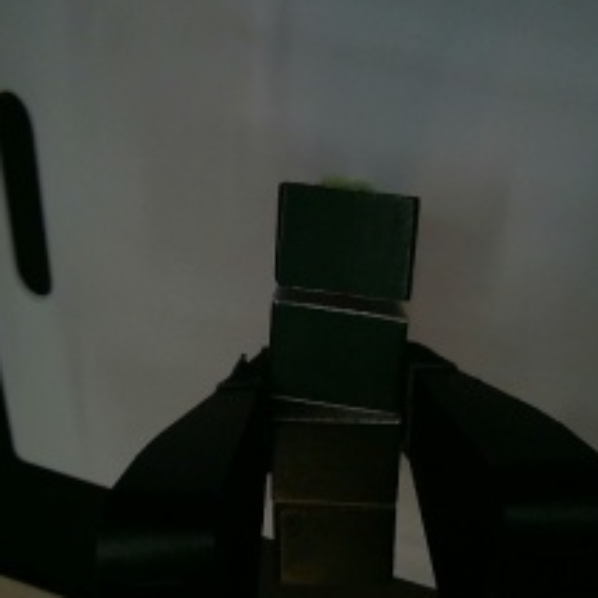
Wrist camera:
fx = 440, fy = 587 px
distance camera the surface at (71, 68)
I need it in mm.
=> Around 203 millimeters.
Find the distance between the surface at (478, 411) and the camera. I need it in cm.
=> Around 9 centimeters.
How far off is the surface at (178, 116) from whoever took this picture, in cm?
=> Around 20 centimeters.
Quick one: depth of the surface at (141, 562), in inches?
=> Around 3 inches.
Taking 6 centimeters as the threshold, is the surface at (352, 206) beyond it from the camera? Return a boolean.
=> True
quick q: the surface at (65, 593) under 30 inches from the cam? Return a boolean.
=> True
